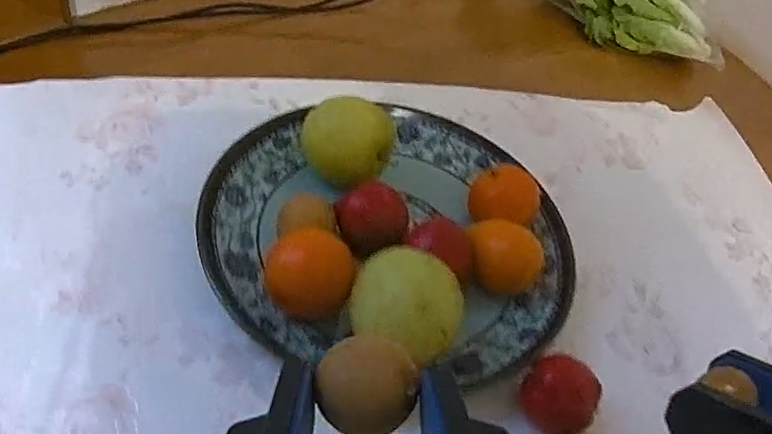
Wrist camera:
**Can you tell me whether the kiwi at (366, 377) or the green apple at (347, 135) is closer to the camera?**
The kiwi.

**How wide do my fingers need to spread to hold the green apple at (347, 135), in cm? A rough figure will do.**
4 cm.

**How far are the small brown round fruit at (307, 211) and the kiwi at (366, 377) from each other, in cm? A rough figure will do.**
12 cm.

**What is the distance between the patterned blue plate at (435, 163) and the green apple at (347, 135), measured point to point, in cm? A rough figure will do.**
7 cm.

